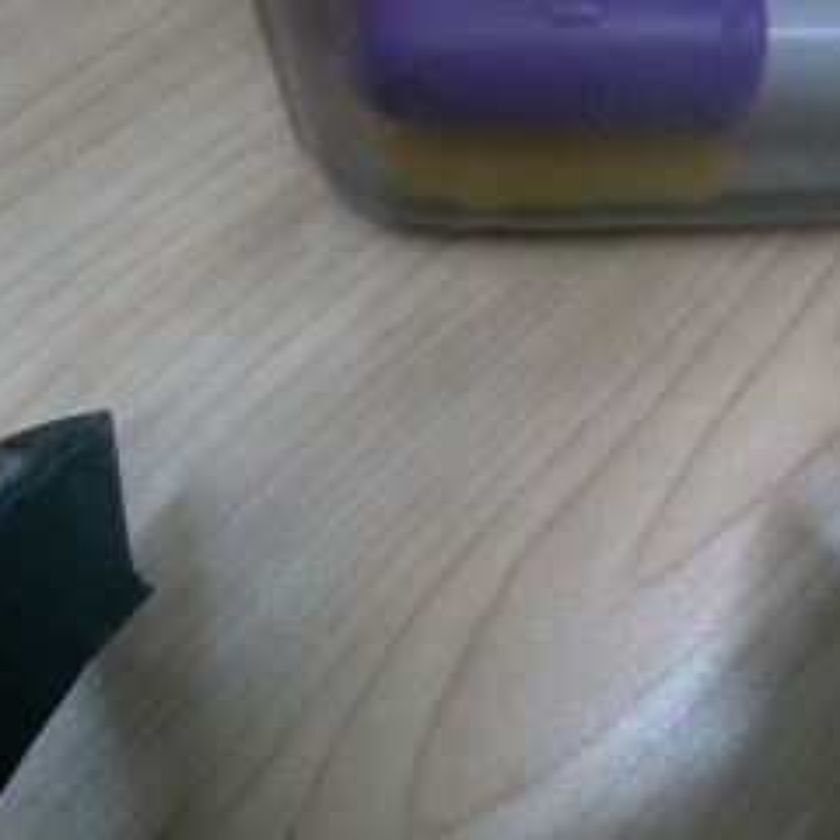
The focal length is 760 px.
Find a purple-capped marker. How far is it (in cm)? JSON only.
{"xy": [460, 61], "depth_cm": 8.6}
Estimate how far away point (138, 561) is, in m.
0.098
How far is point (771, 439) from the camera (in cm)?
10.7
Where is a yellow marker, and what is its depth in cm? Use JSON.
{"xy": [474, 166], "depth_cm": 10.5}
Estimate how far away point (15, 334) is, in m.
0.111
